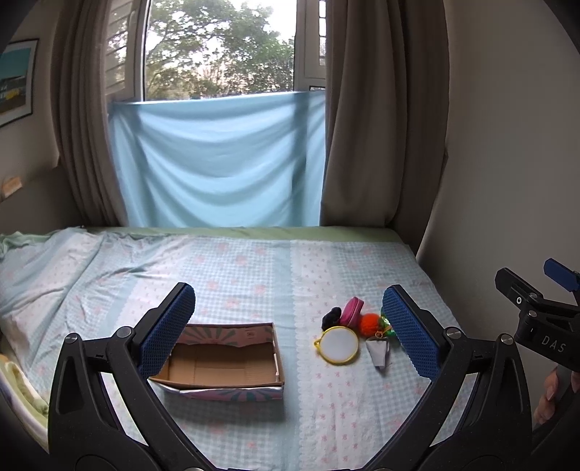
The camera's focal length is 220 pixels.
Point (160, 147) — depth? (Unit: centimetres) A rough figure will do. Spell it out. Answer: One hundred one centimetres
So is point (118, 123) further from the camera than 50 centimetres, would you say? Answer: Yes
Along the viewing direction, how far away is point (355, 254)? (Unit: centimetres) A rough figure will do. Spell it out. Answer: Ninety-two centimetres
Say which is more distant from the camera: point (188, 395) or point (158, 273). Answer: Point (158, 273)
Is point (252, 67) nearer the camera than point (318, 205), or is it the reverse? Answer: Point (252, 67)
